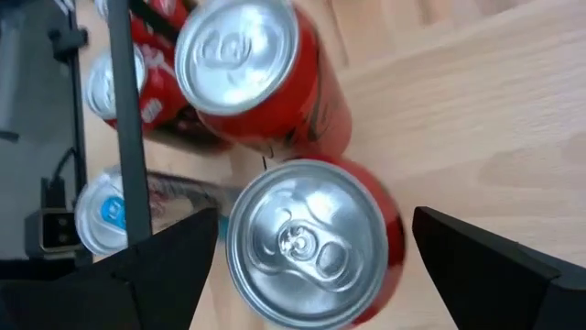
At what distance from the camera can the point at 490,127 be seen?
193 millimetres

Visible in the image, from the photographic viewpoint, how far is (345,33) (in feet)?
0.922

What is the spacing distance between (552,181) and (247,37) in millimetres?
195

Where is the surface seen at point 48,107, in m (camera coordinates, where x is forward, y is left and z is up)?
(0.398, 0.328, 0.080)

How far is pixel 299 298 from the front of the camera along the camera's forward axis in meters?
0.094

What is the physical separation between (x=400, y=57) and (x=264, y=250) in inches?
7.25

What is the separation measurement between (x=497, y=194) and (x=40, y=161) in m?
0.497

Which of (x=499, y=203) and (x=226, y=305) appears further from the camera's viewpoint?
(x=226, y=305)

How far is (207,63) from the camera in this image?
12.0cm

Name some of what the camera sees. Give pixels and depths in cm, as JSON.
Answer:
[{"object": "red can", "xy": [307, 243], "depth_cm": 9.6}]

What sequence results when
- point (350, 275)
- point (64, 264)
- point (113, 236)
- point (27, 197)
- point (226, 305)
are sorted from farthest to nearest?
point (27, 197)
point (64, 264)
point (226, 305)
point (113, 236)
point (350, 275)

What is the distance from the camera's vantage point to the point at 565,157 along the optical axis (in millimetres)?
178

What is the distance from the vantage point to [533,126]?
0.608 feet

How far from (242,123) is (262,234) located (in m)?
0.044

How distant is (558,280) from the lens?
5.7 cm

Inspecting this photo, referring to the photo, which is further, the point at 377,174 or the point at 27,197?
the point at 27,197

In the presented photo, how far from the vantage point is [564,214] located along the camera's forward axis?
0.174m

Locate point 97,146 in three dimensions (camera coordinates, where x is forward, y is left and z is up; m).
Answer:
(0.361, 0.236, 0.026)
